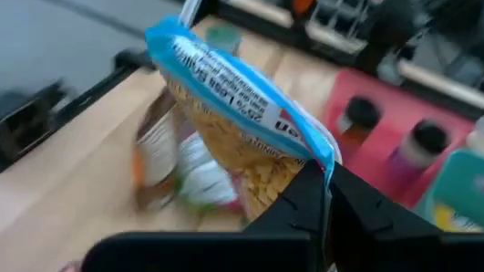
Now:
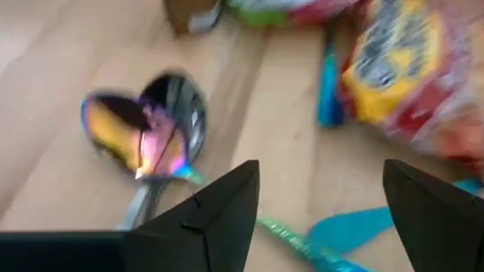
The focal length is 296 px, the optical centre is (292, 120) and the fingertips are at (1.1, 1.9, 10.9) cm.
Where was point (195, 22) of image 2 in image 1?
[153, 203]
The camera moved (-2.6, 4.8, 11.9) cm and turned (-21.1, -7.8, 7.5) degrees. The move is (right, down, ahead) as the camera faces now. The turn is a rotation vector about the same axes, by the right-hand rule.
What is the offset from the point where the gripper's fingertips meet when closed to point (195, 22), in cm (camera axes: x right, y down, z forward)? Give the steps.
Match in image 1: (153, 203)
Lens distortion: small
With the camera's turn undone = (153, 203) rotated by (21.1, 7.8, -7.5) degrees = (208, 104)
Parallax in y = 104 - 22 = 82 px
Pixels from centre = 104 - 120 = -16 px
Depth = (focal length * move down - pixels from centre * move ahead) / parallax = (296 * 4.8 - (-16) * 11.9) / 82 = (1420.8 - (-190.4)) / 82 = 1611.2 / 82 = 19.6 cm
Right of the camera = (x - centre x) * depth / focal length = (195 - 292) * 19.6 / 296 = -6.4 cm
Down from the camera = (y - centre y) * depth / focal length = (22 - 120) * 19.6 / 296 = -6.5 cm
Offset = (right, down, depth) - fingertips = (-6.4, -6.5, 19.6) - (1.1, 1.9, 10.9) = (-7.5, -8.4, 8.7) cm
Between the fingers? no
